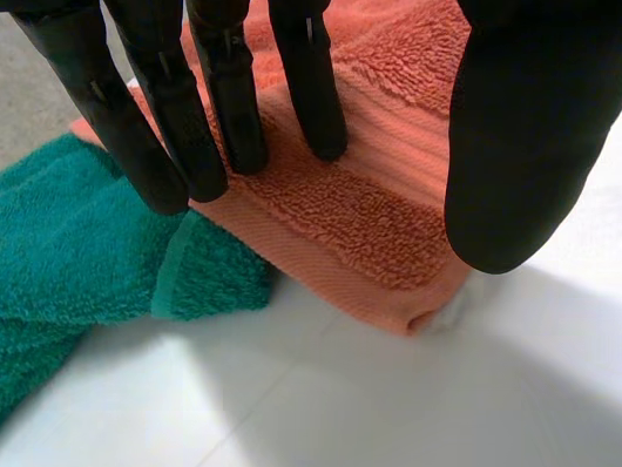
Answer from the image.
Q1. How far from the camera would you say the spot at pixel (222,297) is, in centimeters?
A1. 15.7

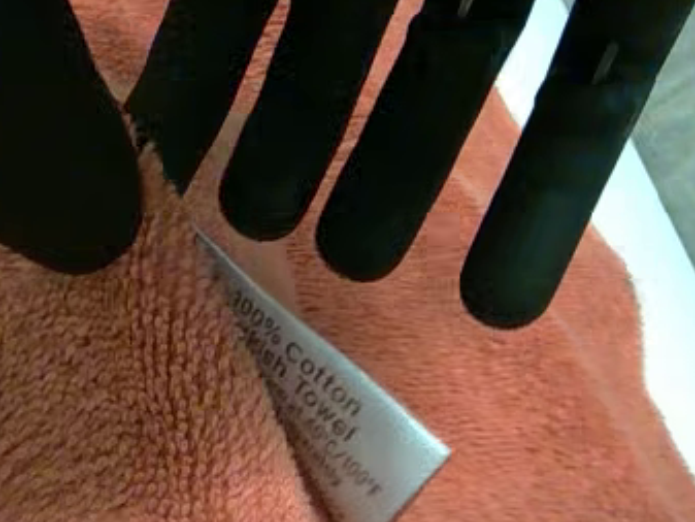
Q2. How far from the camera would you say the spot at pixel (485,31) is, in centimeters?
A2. 12.9

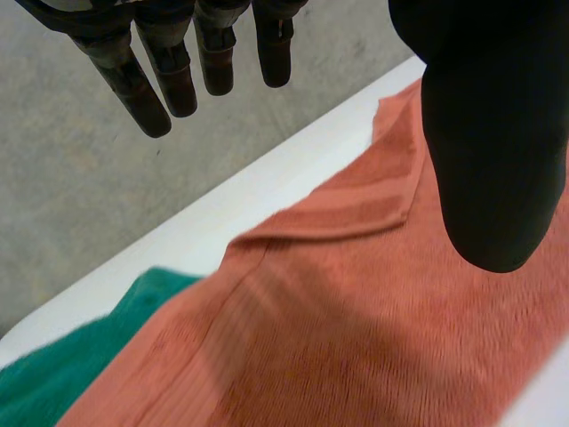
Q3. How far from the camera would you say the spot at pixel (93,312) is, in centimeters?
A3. 43.4

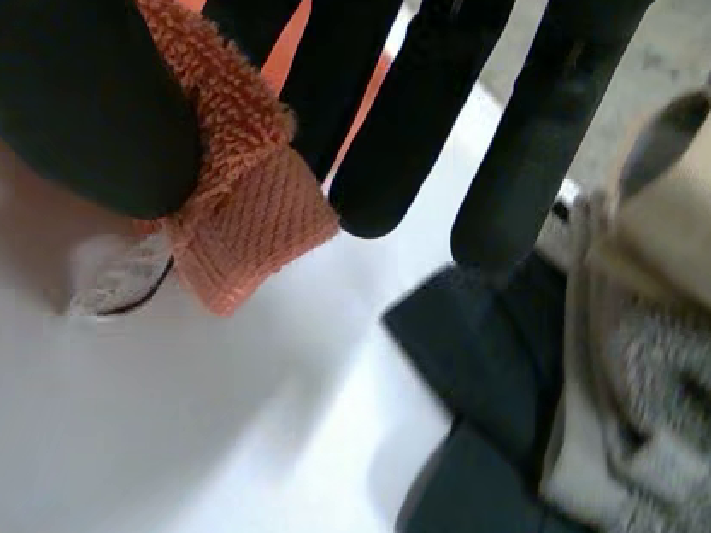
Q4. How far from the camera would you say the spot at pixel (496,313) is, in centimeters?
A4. 22.4

